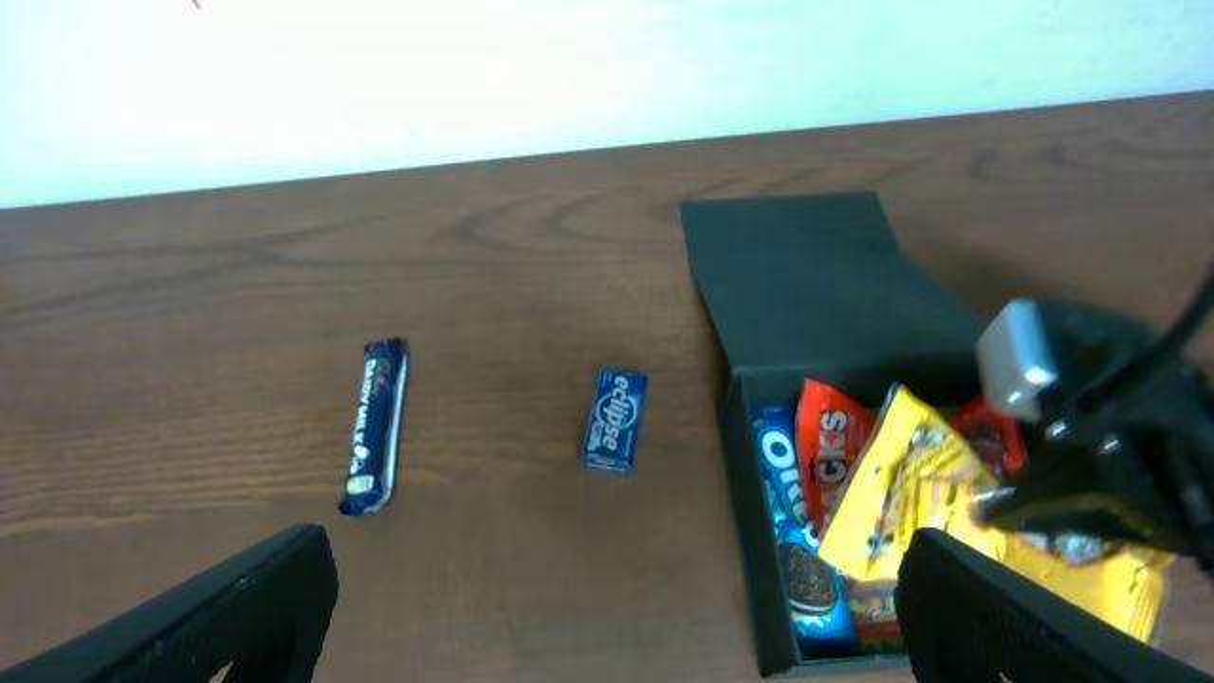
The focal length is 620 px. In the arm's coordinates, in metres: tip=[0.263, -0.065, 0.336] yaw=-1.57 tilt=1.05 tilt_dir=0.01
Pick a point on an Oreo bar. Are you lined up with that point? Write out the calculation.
Oreo bar: pixel (824, 627)
Where the gripper would land if lowered vertically: below the picture
Error right in the picture ≈ 0.127 m
Error up in the picture ≈ 0.037 m
Picture right, in the arm's axes = (cos(yaw), sin(yaw)) = (cos(-1.57), sin(-1.57)) = (0.001, -1.000)
Picture up, in the arm's axes = (-sin(yaw), cos(yaw)) = (1.000, 0.001)
Move = error right × picture right + error up × picture up = 0.127 × (0.001, -1.000) + 0.037 × (1.000, 0.001) = (0.037, -0.127) m
Target = tip + move = (0.263, -0.065) + (0.037, -0.127) = (0.300, -0.192) m
Length of the move = √(0.037² + (-0.127)²) = 0.132 m
Lined up (within 0.02 m)? 0.132 ≥ 0.02, so no
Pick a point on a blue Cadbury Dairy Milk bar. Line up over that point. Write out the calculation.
Blue Cadbury Dairy Milk bar: pixel (386, 370)
Where the gripper would land if lowered vertically: below the picture
Error right in the picture ≈ -0.180 m
Error up in the picture ≈ 0.226 m
Picture right, in the arm's axes = (cos(yaw), sin(yaw)) = (cos(-1.57), sin(-1.57)) = (0.001, -1.000)
Picture up, in the arm's axes = (-sin(yaw), cos(yaw)) = (1.000, 0.001)
Move = error right × picture right + error up × picture up = -0.180 × (0.001, -1.000) + 0.226 × (1.000, 0.001) = (0.226, 0.180) m
Target = tip + move = (0.263, -0.065) + (0.226, 0.180) = (0.489, 0.115) m
Length of the move = √(0.226² + 0.180²) = 0.289 m
Lined up before the move (within 0.02 m)? 0.289 ≥ 0.02, so no
